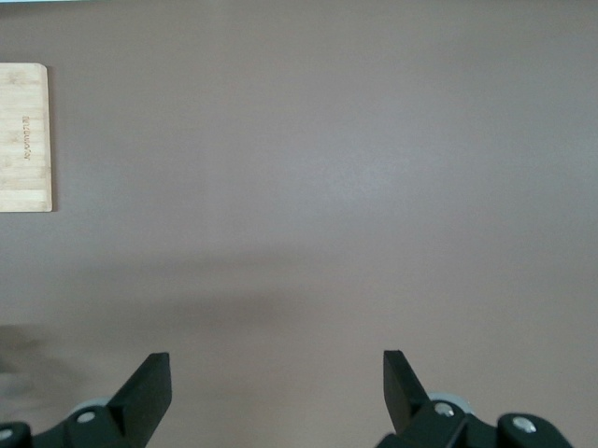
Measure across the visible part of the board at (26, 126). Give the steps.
Real size ≈ 23.7 cm
Opposite edges: (26, 63), (26, 211)
Size in pixels = 211 - 63 = 148 px
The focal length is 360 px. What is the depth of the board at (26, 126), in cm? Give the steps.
Distance from the camera = focal length * real size / size in pixels = 360 * 23.7 / 148 = 57.6 cm
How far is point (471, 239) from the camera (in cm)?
60.6
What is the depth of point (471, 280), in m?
0.609
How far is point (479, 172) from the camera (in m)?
0.600
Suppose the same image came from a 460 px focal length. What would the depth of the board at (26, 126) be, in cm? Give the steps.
Distance from the camera = focal length * real size / size in pixels = 460 * 23.7 / 148 = 73.7 cm
